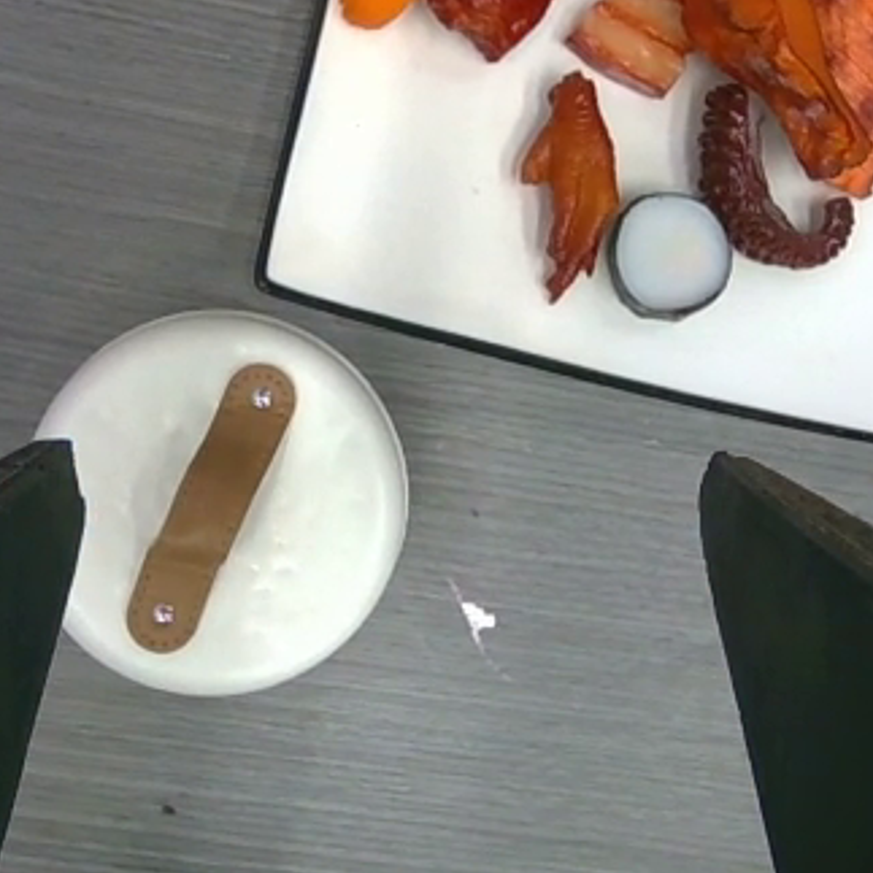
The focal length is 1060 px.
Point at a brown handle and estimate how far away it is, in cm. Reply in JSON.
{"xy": [220, 485], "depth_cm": 27.3}
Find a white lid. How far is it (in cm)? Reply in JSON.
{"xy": [314, 552], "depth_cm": 29.2}
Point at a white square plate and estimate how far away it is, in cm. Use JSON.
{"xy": [406, 228], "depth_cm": 30.3}
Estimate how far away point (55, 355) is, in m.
0.31
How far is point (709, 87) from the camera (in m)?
0.32
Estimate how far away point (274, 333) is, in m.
0.29
